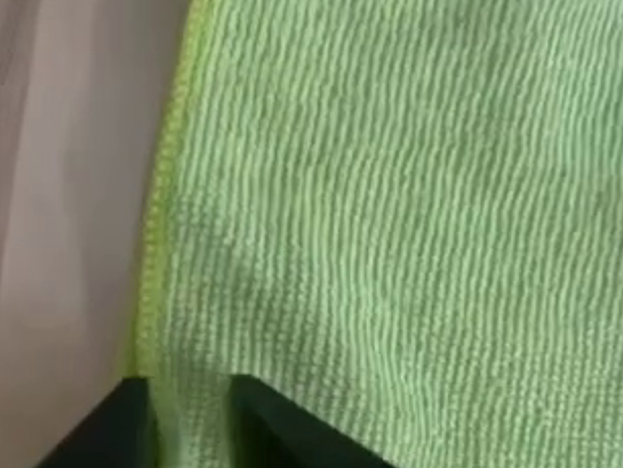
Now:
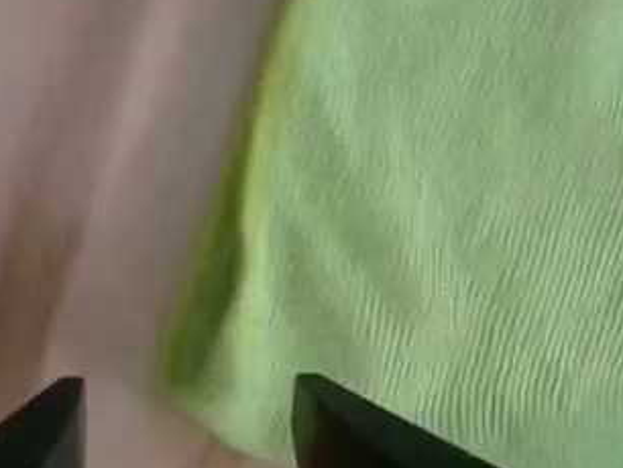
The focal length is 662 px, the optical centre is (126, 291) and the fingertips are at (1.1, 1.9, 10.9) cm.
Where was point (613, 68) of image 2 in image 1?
[572, 106]
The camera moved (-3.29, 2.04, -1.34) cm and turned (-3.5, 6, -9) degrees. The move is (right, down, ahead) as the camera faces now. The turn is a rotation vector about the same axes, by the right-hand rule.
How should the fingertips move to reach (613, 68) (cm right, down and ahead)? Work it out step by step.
In image 1: (572, 106)
Lens distortion: small
Corrected for the turn = (572, 106) rotated by (3.5, -6, 9) degrees = (508, 139)
Disparity in x = 508 - 613 = -105 px
Pixels from centre = 508 - 126 = 382 px
Depth = (focal length · move right - pixels from centre · move ahead) / disparity = (662 · (-3.29) - 382 · (-1.34)) / (-105) = (-2177.98 - (-511.88)) / (-105) = -1666.1 / (-105) = 15.9 cm
Right of the camera ≈ 11.9 cm
Down from the camera ≈ -5.5 cm
From the fingertips = (right, down, depth) - fingertips = (11.9, -5.5, 15.9) - (1.1, 1.9, 10.9) = (10.8, -7.4, 5.0) cm
Between the fingers? no
